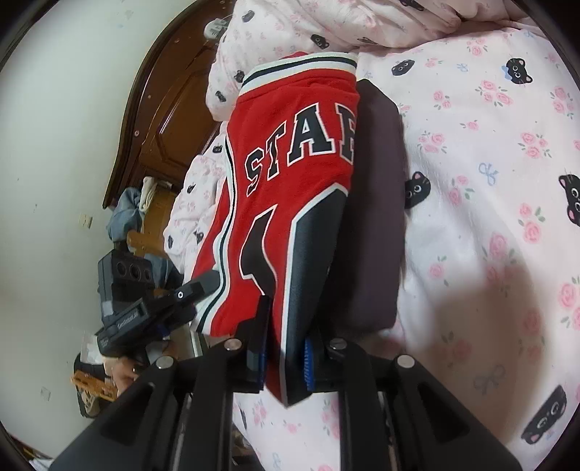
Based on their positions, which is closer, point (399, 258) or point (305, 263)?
point (305, 263)

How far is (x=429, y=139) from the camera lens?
0.421 ft

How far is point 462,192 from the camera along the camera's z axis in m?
0.099

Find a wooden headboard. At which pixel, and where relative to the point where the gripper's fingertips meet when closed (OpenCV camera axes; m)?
[170,120], offset (-0.558, -0.640, 0.739)

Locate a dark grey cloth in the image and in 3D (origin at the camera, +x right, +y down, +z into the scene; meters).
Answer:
(377, 217), at (0.052, -0.014, 0.115)

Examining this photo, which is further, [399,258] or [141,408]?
[399,258]

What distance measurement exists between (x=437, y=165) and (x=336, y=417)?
0.180 metres

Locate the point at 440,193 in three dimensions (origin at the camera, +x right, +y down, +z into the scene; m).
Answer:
(0.101, -0.032, 0.116)

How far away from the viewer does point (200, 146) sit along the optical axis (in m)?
0.974

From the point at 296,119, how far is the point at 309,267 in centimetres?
8.3

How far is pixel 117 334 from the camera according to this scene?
0.141 metres

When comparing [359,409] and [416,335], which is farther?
[416,335]

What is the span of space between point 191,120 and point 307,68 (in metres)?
1.030

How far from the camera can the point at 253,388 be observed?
0.072m

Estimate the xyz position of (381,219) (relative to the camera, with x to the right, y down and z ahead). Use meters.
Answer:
(0.055, -0.013, 0.116)

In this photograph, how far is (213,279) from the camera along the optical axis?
17.7 cm

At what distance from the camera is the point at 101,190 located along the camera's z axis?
0.904 m

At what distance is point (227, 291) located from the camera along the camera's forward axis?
0.537ft

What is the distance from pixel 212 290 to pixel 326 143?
14.1cm
